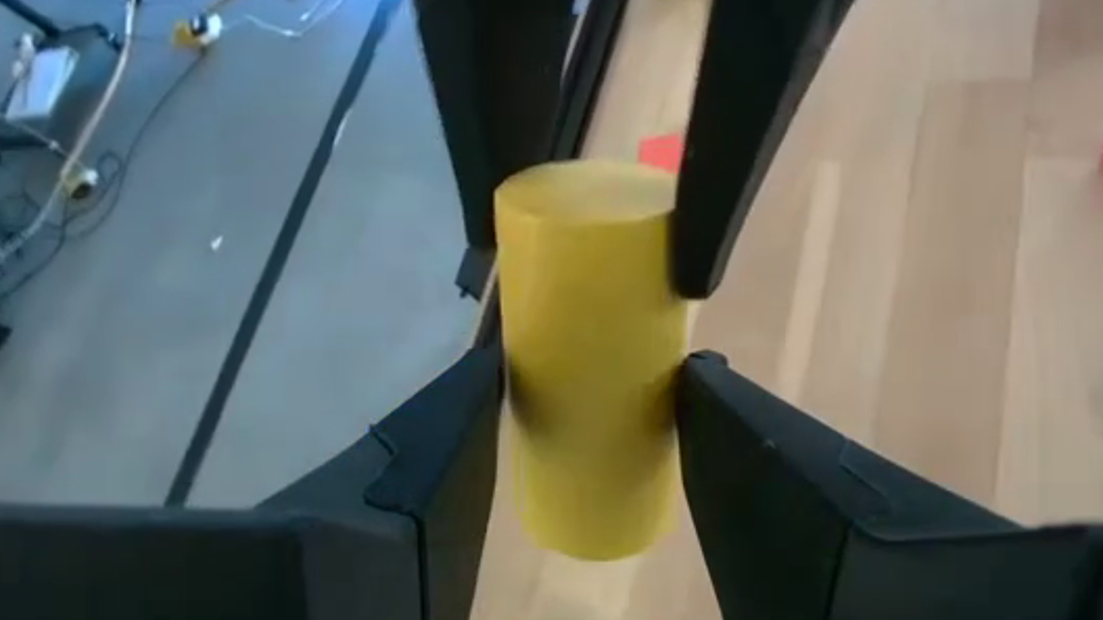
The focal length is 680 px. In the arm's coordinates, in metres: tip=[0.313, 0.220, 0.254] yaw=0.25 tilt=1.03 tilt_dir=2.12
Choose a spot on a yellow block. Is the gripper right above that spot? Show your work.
Yellow block: pixel (592, 307)
Going straight down, the gripper lands at: (588, 382)
Offset right in the picture ≈ 0.008 m
Offset up in the picture ≈ 0.002 m
Picture right, in the arm's axes = (cos(yaw), sin(yaw)) = (cos(0.25), sin(0.25)) = (0.969, 0.247)
Picture up, in the arm's axes = (-sin(yaw), cos(yaw)) = (-0.247, 0.969)
Move = offset right × picture right + offset up × picture up = 0.008 × (0.969, 0.247) + 0.002 × (-0.247, 0.969) = (0.007, 0.004) m
Target = tip + move = (0.313, 0.220) + (0.007, 0.004) = (0.320, 0.224) m
Length of the move = √(0.007² + 0.004²) = 0.008 m
Lined up (within 0.02 m)? 0.008 < 0.02, so yes
